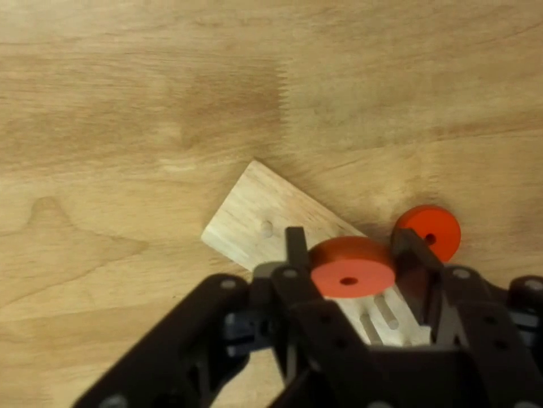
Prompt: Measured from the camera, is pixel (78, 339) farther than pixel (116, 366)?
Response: yes

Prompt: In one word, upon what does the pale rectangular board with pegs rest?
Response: Table

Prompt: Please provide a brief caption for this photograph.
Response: Gripper holding a red disc above a pegged board

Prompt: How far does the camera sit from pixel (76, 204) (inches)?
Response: 9.1 inches

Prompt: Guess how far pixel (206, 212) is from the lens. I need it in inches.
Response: 9.3 inches

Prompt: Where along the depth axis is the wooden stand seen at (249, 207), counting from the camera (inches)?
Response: 9.3 inches

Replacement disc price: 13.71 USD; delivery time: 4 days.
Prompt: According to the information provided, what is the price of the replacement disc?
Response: 13.71 USD

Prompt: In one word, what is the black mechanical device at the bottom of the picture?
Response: Gripper

